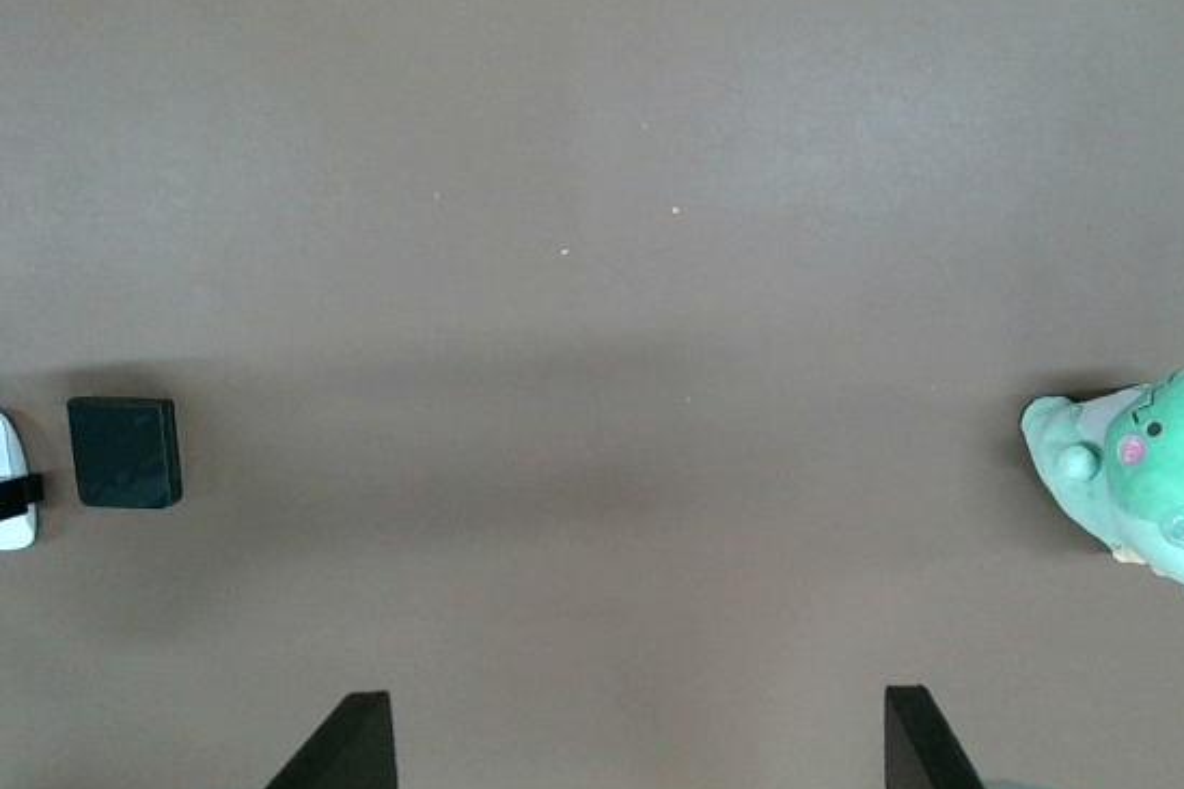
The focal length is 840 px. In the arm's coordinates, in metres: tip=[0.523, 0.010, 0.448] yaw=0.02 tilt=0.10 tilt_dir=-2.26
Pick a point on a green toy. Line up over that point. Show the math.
Green toy: pixel (1176, 477)
Spot straight below the gripper: (714, 363)
Offset right in the picture ≈ 0.250 m
Offset up in the picture ≈ -0.039 m
Picture right, in the arm's axes = (cos(yaw), sin(yaw)) = (cos(0.02), sin(0.02)) = (1.000, 0.020)
Picture up, in the arm's axes = (-sin(yaw), cos(yaw)) = (-0.020, 1.000)
Move = offset right × picture right + offset up × picture up = 0.250 × (1.000, 0.020) + (-0.039) × (-0.020, 1.000) = (0.251, -0.034) m
New position = tip + move = (0.523, 0.010) + (0.251, -0.034) = (0.774, -0.024) m
Length of the move = √(0.251² + (-0.034)²) = 0.253 m
Lined up before moving (within 0.02 m)? 0.253 ≥ 0.02, so no
